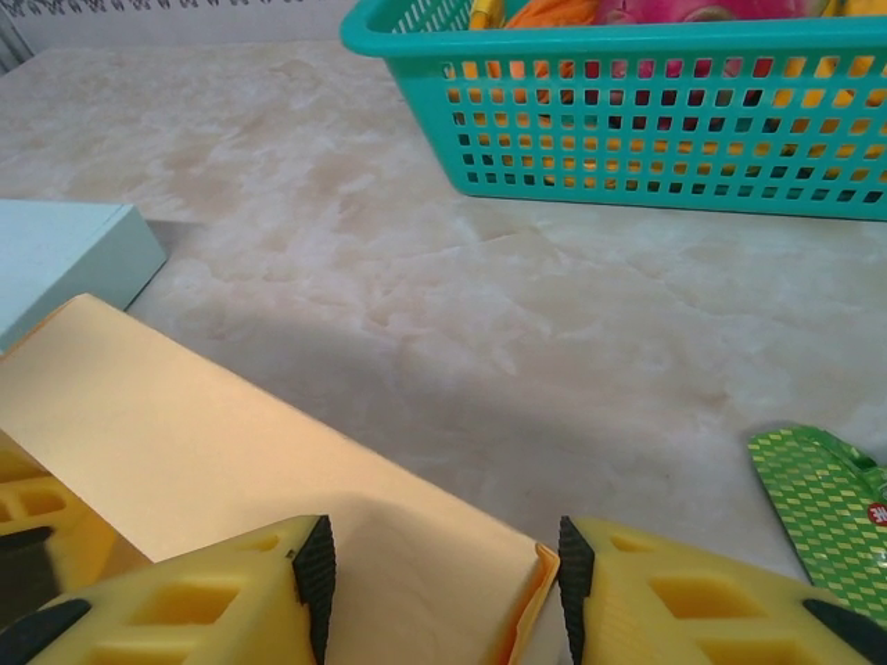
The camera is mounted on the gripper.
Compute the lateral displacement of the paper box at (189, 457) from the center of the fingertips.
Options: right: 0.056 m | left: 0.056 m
left: 0.056 m
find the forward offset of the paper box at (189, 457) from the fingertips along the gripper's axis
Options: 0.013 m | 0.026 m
0.026 m
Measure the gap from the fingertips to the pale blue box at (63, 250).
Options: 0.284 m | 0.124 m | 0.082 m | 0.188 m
0.284 m
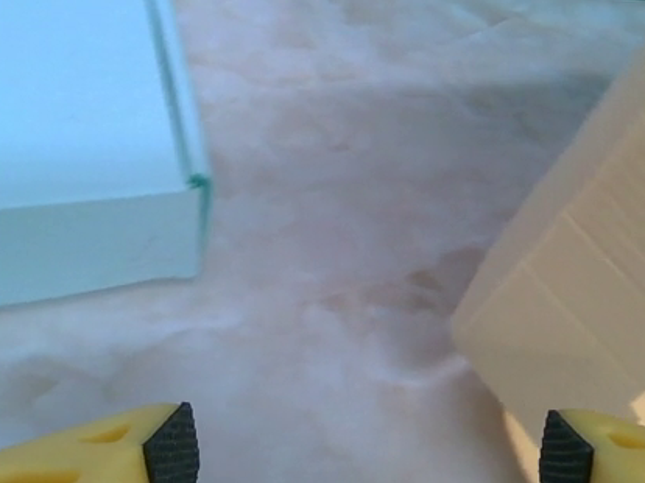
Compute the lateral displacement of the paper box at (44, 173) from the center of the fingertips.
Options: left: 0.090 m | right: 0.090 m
left: 0.090 m
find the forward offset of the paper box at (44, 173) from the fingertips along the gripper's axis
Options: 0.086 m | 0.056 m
0.086 m
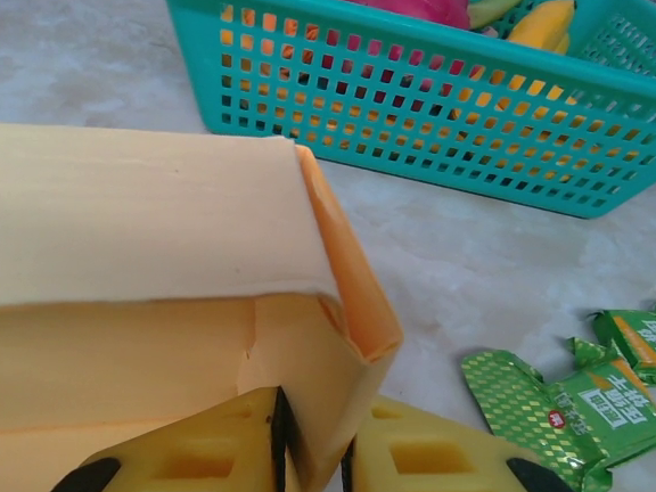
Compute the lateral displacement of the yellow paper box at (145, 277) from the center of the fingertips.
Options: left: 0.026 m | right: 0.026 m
left: 0.026 m
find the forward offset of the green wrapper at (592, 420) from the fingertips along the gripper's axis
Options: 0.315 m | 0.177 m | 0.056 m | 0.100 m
0.056 m
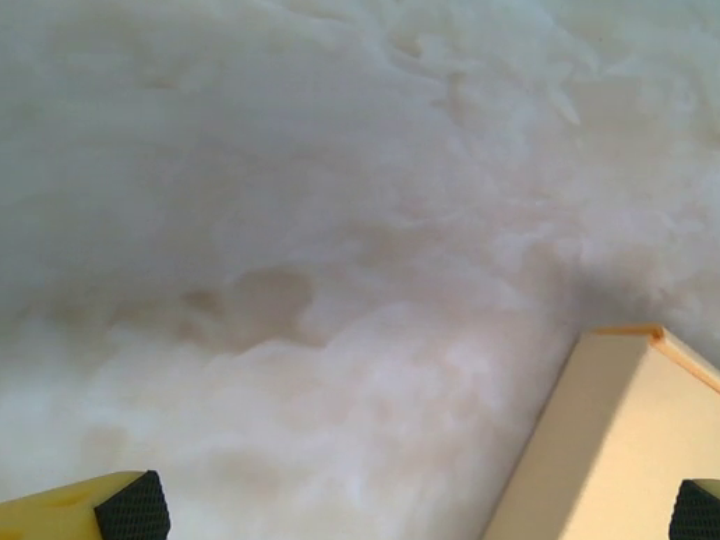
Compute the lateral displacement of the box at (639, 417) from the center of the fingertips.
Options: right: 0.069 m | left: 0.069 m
right: 0.069 m
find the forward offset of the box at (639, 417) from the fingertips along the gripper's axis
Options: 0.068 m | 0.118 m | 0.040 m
0.068 m
